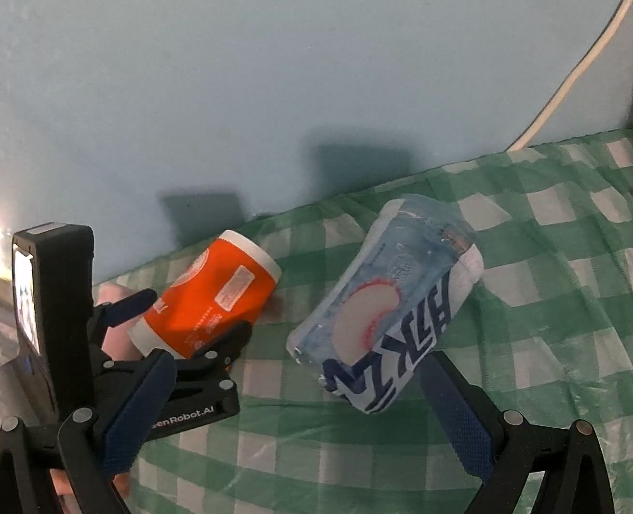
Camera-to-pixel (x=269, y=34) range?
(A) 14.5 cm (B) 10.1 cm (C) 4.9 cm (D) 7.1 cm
A
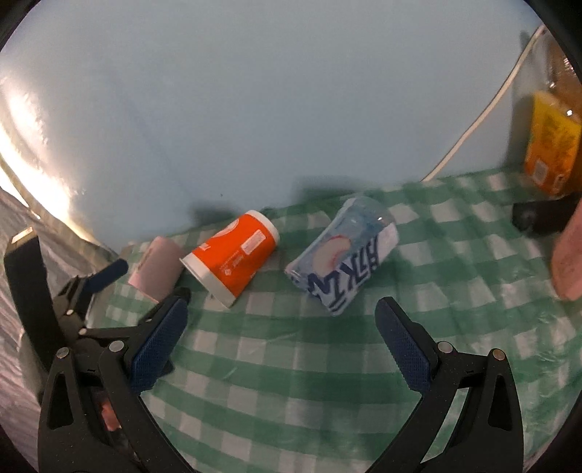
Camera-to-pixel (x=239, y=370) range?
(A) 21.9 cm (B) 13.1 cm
A
